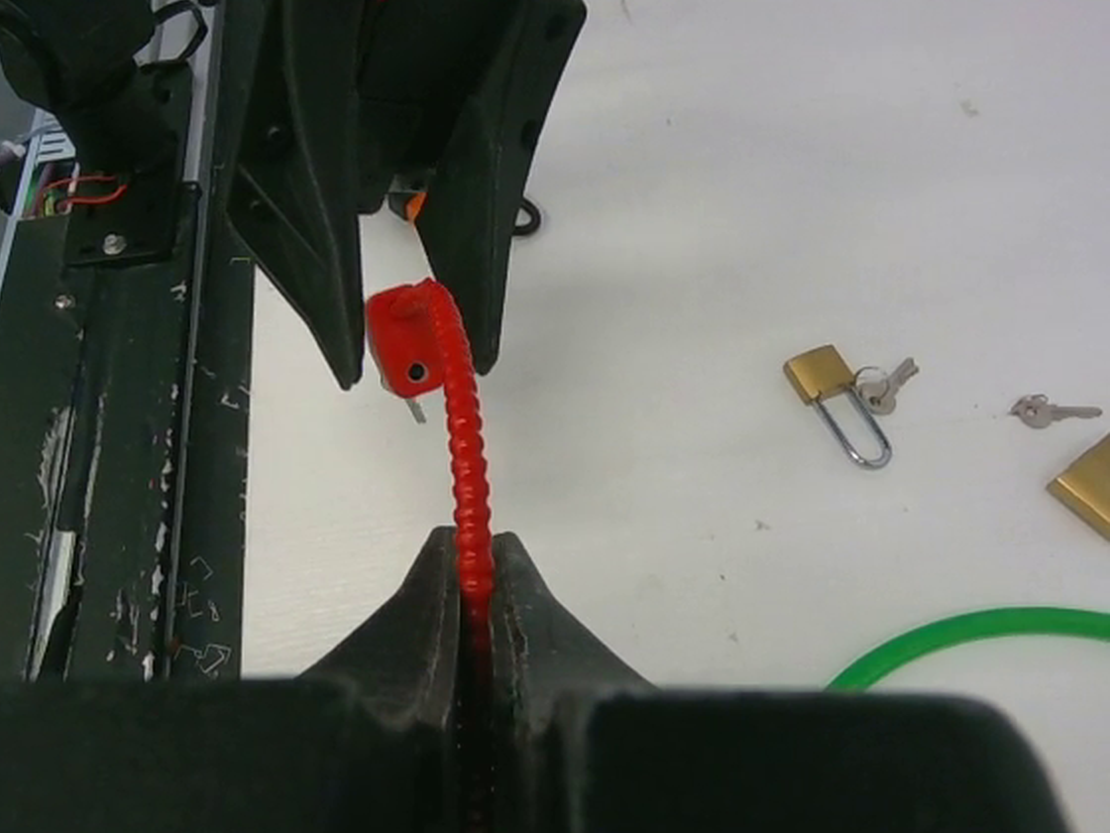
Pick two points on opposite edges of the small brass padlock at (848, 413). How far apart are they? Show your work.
True size ≈ 7.2 cm
Endpoints: (803, 354), (886, 463)
Size in the image = √((886 - 803)² + (463 - 354)²) = 137 px
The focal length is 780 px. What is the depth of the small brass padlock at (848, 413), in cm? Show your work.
Distance from the camera = focal length · true size / size in the image = 780 · 7.2 / 137 = 41.0 cm
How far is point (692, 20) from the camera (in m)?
0.59
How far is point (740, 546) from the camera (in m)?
0.39
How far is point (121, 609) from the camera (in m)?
0.39
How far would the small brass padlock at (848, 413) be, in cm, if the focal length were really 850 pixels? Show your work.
Distance from the camera = focal length · true size / size in the image = 850 · 7.2 / 137 = 44.7 cm
